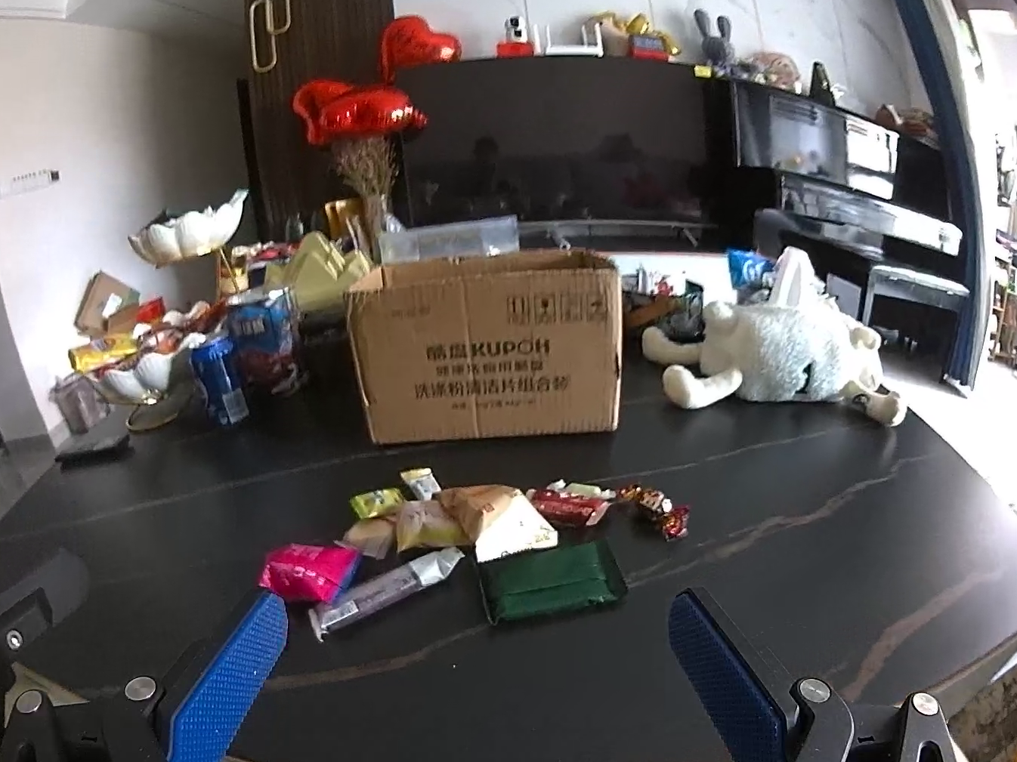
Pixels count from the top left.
[INFO] the white snack bowl distance from lens (millimetres): 469
[INFO] camera-to-long silver stick distance (millimetres): 273
[INFO] the cardboard box span across (millimetres): 230
[INFO] more distant: the dark desk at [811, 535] or the blue can: blue can
[INFO] the beige bag vs the white plush toy closest: beige bag
[INFO] camera range to the pink packet at [307, 571] (millimetres): 274
